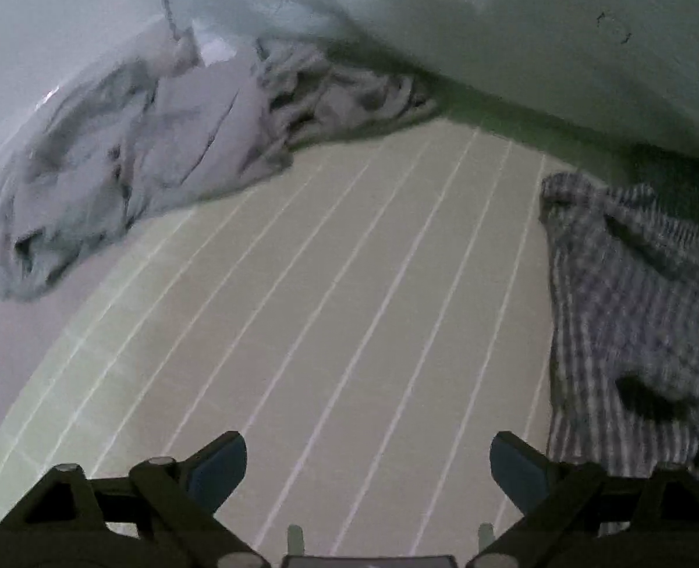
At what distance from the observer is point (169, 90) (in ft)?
1.559

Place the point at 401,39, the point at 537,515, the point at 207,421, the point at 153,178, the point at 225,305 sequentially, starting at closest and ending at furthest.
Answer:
1. the point at 537,515
2. the point at 207,421
3. the point at 225,305
4. the point at 153,178
5. the point at 401,39

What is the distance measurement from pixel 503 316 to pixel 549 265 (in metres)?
0.068

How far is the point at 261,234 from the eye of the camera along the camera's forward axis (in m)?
0.341

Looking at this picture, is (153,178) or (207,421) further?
(153,178)

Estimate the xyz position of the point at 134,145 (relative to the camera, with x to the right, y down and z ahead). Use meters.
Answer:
(-0.209, -0.142, 0.378)

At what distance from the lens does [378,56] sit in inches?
18.28

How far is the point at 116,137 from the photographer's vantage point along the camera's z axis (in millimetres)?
377

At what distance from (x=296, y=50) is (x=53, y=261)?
32.3 cm

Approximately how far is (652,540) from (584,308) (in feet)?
0.774

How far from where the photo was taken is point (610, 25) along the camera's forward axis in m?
0.273

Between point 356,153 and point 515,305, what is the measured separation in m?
0.212

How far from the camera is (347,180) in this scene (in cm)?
38.1

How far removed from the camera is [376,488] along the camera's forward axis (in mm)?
218

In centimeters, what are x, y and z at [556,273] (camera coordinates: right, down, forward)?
(14.7, -1.1, 28.9)

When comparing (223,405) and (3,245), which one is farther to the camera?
(3,245)

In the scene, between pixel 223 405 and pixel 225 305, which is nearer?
pixel 223 405

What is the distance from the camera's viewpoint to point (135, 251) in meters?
0.335

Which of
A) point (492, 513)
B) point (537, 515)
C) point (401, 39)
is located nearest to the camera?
point (537, 515)

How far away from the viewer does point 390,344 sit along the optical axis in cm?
27.6

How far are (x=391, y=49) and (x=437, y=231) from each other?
250mm

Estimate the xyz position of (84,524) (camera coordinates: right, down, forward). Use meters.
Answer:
(-0.050, 0.042, 0.061)

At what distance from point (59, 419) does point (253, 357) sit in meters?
0.149
